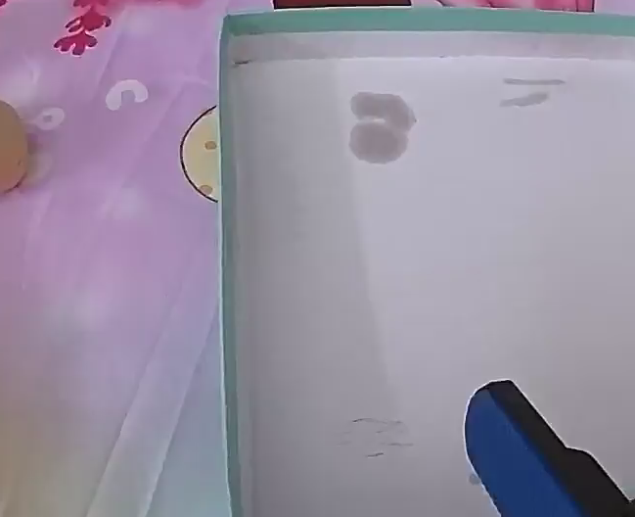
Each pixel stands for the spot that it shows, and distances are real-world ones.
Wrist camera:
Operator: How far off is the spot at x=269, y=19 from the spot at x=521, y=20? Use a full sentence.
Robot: The 3D distance between the spot at x=521, y=20 and the spot at x=269, y=19 comes to 0.133 m.
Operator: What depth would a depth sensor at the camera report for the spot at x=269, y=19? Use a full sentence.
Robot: Seen from the camera, the spot at x=269, y=19 lies at a depth of 0.270 m.
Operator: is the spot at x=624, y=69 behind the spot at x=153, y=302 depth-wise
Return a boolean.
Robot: True
